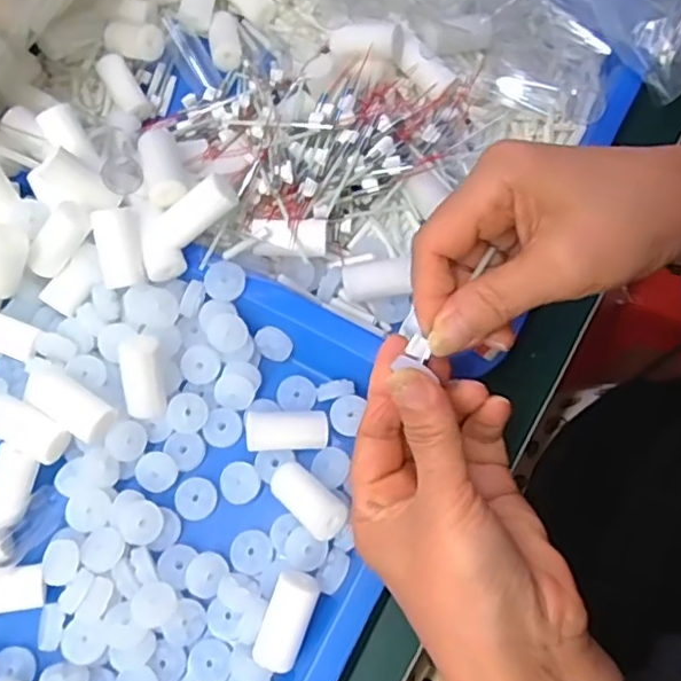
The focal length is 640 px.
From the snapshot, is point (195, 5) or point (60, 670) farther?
point (195, 5)

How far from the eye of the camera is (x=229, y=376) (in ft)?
1.098

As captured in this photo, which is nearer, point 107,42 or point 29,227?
point 29,227

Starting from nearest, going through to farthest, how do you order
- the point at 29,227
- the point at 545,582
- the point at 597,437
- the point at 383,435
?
the point at 545,582
the point at 383,435
the point at 29,227
the point at 597,437

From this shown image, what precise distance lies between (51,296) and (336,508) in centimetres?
18.8

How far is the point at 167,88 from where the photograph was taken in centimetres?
41.6

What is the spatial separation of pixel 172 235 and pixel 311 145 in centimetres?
9.4

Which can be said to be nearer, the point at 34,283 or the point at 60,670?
the point at 60,670

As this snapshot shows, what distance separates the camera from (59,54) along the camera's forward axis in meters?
0.406

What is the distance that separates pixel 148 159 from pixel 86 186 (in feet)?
0.114

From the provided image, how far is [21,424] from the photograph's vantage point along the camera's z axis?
12.29 inches

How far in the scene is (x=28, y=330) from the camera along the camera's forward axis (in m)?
0.338

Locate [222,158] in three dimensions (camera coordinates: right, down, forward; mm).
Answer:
(-68, -105, 367)

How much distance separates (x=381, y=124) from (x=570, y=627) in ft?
0.875

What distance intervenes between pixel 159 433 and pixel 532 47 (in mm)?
329

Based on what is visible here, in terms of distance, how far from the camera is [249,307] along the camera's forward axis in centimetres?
34.2

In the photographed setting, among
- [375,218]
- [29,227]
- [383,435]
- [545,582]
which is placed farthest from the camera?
[375,218]

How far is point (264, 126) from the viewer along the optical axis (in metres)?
0.359

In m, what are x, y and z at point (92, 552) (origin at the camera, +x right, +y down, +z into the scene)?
(-0.120, 0.102, 0.308)

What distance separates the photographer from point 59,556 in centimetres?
30.7

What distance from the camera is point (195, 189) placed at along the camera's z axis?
1.084 ft

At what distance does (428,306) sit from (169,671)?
0.209 m

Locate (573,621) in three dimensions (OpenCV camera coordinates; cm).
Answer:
(8.4, 10.1, 23.2)
